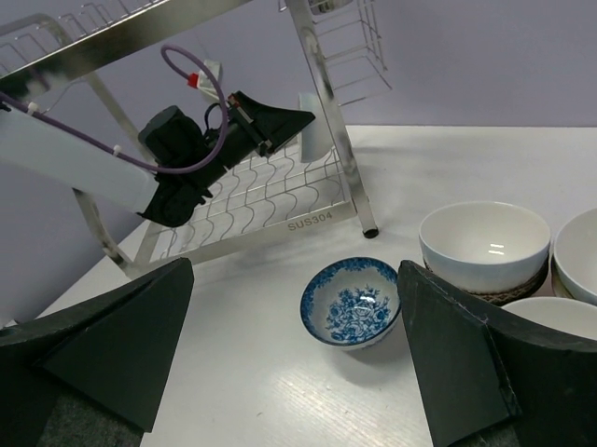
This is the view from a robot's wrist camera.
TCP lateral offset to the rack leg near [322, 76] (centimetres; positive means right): +2
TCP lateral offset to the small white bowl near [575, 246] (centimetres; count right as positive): +25
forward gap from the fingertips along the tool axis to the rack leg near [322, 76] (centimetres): 34
